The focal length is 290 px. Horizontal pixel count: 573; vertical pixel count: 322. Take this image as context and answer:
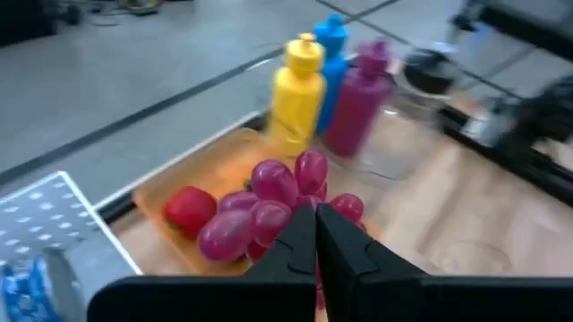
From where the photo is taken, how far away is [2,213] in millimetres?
262

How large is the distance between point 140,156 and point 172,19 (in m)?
1.609

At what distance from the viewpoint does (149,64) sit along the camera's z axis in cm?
205.4

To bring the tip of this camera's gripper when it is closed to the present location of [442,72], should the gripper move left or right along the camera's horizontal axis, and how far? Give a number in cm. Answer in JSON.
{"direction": "right", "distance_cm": 16.2}

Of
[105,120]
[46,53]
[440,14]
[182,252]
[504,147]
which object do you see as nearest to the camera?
[182,252]

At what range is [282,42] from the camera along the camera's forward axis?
2468 millimetres

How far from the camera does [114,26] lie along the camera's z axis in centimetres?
232.6

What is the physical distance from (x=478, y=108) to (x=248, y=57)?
75.87 inches

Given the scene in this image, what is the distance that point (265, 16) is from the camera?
276.1 cm

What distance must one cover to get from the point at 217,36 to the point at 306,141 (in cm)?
231.2

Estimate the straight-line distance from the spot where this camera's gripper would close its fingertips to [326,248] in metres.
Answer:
0.028

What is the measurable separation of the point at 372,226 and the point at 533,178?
340 mm

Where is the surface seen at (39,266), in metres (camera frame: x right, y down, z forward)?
(-0.225, 0.093, 0.259)

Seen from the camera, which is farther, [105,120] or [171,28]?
[171,28]

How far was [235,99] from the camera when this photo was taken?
191.4 cm

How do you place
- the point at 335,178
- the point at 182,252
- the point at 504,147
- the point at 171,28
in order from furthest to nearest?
the point at 171,28
the point at 504,147
the point at 335,178
the point at 182,252

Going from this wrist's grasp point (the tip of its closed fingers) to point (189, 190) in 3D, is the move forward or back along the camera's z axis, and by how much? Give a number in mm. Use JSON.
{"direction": "forward", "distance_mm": 253}

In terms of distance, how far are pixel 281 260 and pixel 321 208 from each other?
0.038 m

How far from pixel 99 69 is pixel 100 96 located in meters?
0.302

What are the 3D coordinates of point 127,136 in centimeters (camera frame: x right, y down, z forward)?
(-89.8, -15.2, 160.3)

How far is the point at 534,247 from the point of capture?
1.441 feet

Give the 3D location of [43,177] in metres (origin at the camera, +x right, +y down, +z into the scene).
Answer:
(-1.185, 0.067, 1.383)

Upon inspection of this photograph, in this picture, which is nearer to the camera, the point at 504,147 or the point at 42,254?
the point at 42,254

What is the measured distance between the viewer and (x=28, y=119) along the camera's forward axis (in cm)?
160.6

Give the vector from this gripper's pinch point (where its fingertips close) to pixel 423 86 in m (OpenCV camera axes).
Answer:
(0.144, -0.108, 0.222)

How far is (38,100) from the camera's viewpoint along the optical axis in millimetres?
1706

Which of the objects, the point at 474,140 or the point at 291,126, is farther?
the point at 474,140
